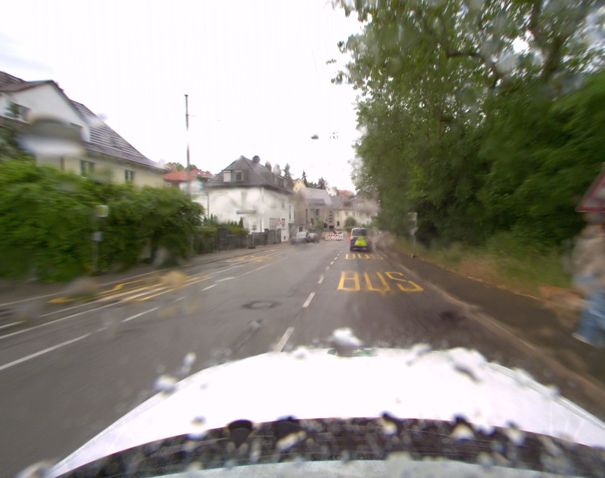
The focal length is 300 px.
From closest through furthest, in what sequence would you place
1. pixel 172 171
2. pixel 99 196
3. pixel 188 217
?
1. pixel 99 196
2. pixel 188 217
3. pixel 172 171

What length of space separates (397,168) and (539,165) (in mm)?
19404

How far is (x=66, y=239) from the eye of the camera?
436 inches

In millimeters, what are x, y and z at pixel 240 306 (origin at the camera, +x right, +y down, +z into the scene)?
(-1261, 1416, 6754)

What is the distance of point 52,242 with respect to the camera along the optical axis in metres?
11.2

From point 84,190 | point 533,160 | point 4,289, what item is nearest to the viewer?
point 533,160

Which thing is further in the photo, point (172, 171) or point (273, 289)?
point (172, 171)

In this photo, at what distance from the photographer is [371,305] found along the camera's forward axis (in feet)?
21.1

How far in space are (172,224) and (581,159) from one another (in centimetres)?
1723

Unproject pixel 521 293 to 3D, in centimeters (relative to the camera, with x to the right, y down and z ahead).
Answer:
(486, 120, 610)

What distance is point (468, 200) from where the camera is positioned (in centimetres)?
1264

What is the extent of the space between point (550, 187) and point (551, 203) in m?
0.39

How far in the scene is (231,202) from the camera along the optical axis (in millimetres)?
40908

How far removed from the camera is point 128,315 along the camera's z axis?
6.58 meters

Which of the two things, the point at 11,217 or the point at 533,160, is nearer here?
the point at 533,160

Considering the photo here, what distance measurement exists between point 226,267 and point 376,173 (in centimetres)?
2281

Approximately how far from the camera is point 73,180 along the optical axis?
12.0 metres

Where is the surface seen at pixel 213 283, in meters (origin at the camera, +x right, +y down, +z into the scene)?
(-2.69, 1.36, 10.09)

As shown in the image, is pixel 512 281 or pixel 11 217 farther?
pixel 11 217

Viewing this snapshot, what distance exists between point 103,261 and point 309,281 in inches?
331

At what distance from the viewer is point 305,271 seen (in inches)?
493

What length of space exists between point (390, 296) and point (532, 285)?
3.00 m

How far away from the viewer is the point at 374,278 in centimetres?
1027
